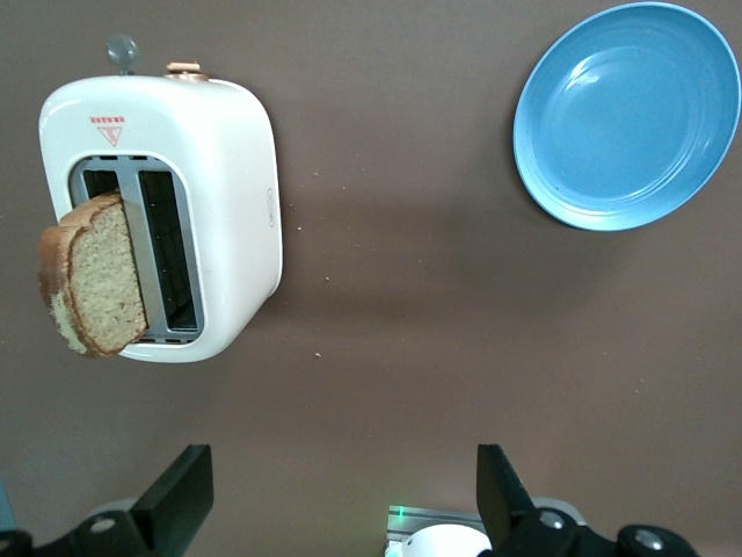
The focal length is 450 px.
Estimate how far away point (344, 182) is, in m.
0.473
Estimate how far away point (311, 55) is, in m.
0.429
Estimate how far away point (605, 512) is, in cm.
61.3
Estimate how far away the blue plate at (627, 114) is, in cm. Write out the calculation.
Physical span ~ 19.7 cm
Edge pixels: (555, 43), (700, 189)
Span in pixels = sqrt((700 - 555)**2 + (189 - 43)**2) = 206 px
Depth = focal length * physical span / span in pixels = 450 * 19.7 / 206 = 43.0 cm
